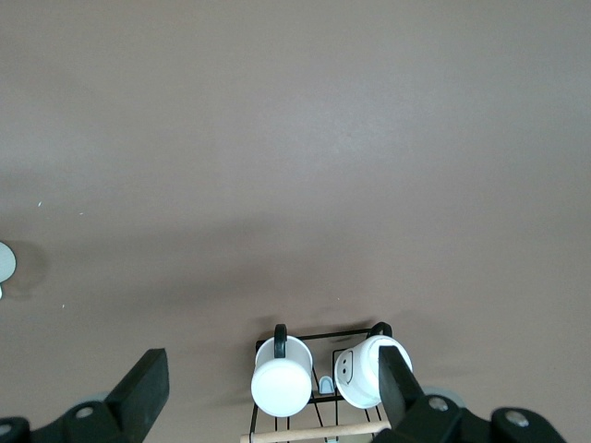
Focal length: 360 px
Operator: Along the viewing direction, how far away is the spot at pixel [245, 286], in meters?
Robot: 0.638 meters
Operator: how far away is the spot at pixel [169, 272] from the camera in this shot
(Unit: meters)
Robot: 0.632 meters
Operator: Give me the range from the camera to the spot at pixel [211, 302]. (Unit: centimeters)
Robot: 64.2 centimeters
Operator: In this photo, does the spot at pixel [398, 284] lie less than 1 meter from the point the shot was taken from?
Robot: Yes
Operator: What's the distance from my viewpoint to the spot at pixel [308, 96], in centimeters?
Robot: 58.5 centimeters
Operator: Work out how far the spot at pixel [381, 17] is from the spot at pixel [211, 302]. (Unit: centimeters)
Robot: 55.8 centimeters
